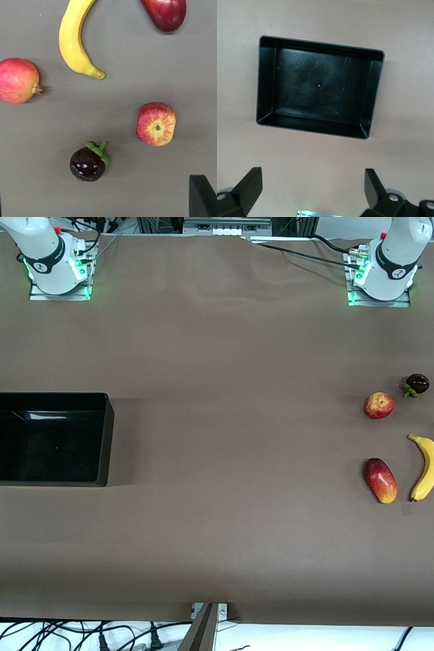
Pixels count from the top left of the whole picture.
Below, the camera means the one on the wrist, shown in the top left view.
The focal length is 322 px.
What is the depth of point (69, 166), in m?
0.593
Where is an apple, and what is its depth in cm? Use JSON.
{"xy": [157, 123], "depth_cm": 50.8}
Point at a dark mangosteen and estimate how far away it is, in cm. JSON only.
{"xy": [89, 161], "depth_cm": 53.8}
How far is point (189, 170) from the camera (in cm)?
57.8
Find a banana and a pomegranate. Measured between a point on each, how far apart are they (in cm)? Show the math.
Banana: at (79, 21), depth ≈ 52.1 cm
Pomegranate: at (15, 80), depth ≈ 51.1 cm
Gap in the image plane ≈ 13.9 cm
Depth gap = 52.1 − 51.1 = 1.0 cm
Total distance = √(gap in the image plane² + depth gap²) = √(13.9² + 1.0²) = 13.9 cm
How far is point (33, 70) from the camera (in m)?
0.538
